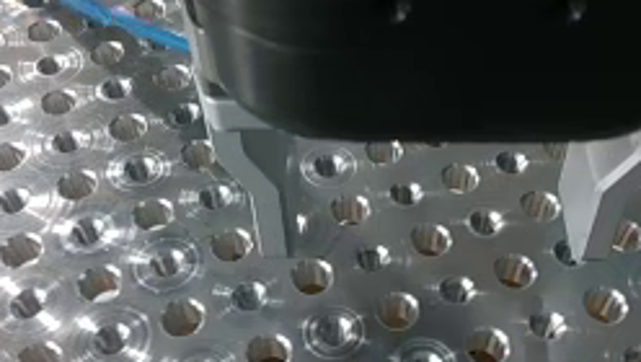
[request] Say the depth of the spot at column 316, row 265. Round it.
[reply] 17 centimeters
[request] Say the depth of the spot at column 616, row 337. Round it.
[reply] 16 centimeters
[request] Say the depth of the spot at column 381, row 161. Round it.
[reply] 19 centimeters
[request] Say the depth of the spot at column 533, row 332. Round it.
[reply] 16 centimeters
